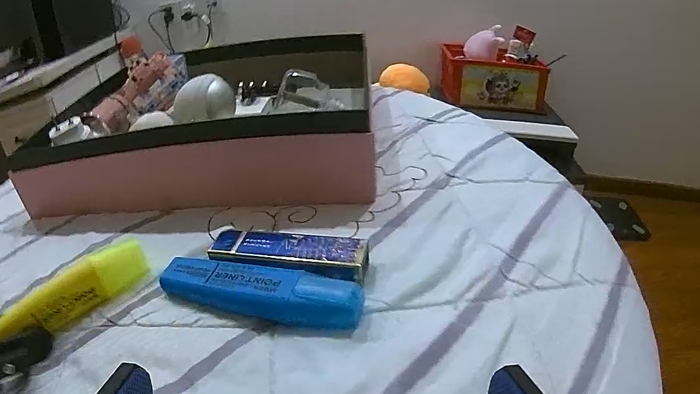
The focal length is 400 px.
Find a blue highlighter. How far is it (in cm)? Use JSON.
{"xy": [291, 297], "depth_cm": 17.0}
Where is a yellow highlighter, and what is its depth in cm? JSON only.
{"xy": [116, 268], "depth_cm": 19.5}
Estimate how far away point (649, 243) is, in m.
1.155
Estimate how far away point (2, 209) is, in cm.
29.1
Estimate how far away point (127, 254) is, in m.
0.200
